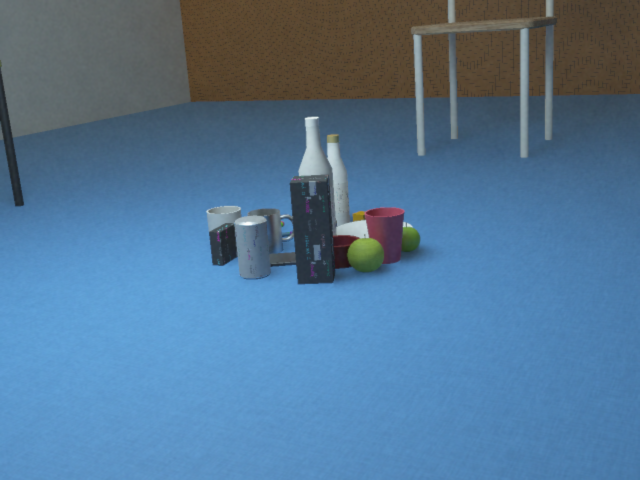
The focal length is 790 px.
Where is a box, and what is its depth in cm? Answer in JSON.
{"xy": [223, 244], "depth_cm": 174.6}
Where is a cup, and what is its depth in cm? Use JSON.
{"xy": [386, 231], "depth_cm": 165.4}
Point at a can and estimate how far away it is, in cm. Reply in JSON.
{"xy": [252, 247], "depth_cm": 161.9}
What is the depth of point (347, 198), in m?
1.99
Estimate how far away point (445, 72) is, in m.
4.78
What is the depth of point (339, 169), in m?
1.96
